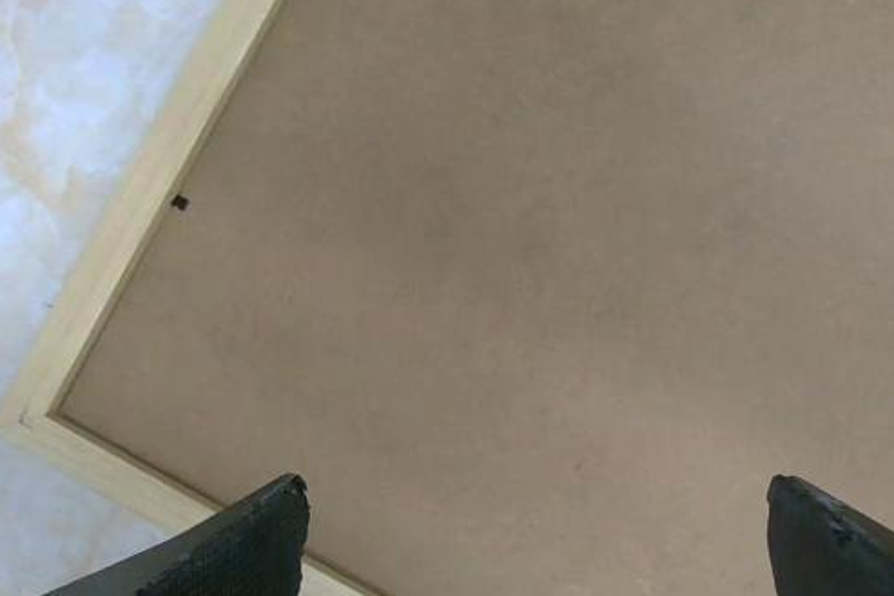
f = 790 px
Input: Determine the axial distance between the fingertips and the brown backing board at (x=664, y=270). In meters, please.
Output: 0.14 m
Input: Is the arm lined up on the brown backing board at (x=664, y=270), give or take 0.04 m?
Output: no
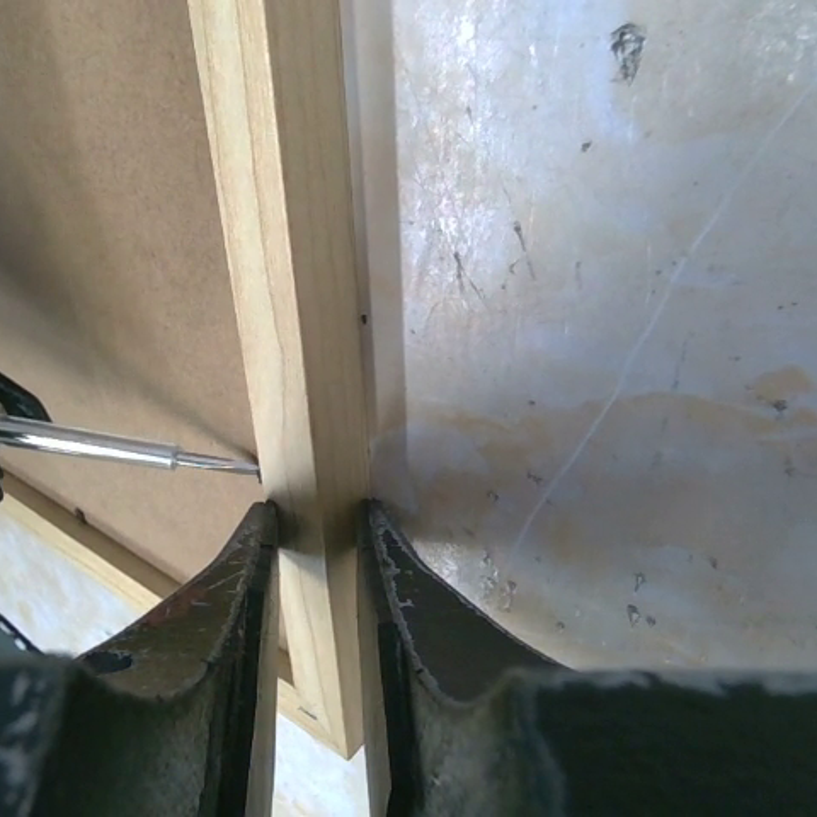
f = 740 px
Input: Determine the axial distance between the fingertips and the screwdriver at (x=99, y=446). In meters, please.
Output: 0.02 m
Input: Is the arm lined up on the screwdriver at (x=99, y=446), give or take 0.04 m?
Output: no
